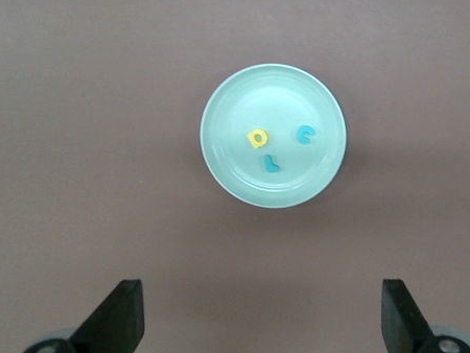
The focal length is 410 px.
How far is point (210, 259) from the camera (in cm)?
60.5
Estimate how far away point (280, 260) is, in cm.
60.1
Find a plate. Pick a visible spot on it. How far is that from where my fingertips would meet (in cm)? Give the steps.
Where the fingertips would meet: at (263, 288), depth ≈ 16.4 cm
Plate: at (273, 130), depth ≈ 56.8 cm
Ahead = object depth - fingertip depth = 56.8 - 16.4 = 40.4 cm
Right of the fingertips ≈ -1.2 cm
Down from the fingertips ≈ -6.9 cm
Distance = √(ahead² + right² + down²) = √(40.4² + (-1.2)² + (-6.9)²) = 41.0 cm
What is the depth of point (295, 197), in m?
0.567
